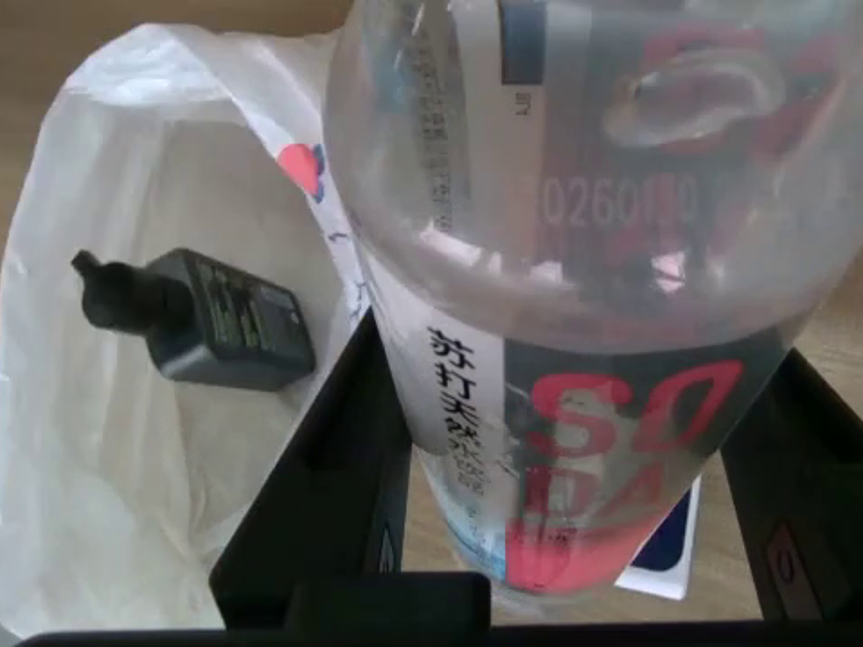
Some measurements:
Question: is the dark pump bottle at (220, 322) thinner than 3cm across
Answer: No.

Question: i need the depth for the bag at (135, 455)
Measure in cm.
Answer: 34.8cm.

